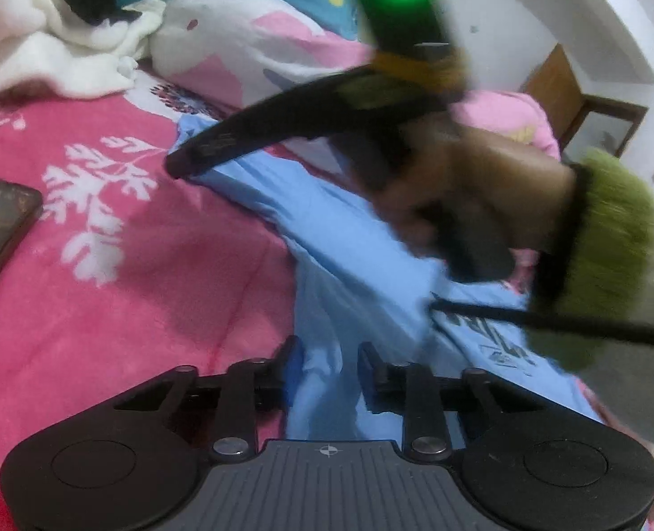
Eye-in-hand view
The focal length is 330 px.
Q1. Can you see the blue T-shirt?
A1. yes

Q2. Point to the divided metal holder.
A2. No divided metal holder in view, so I can't say.

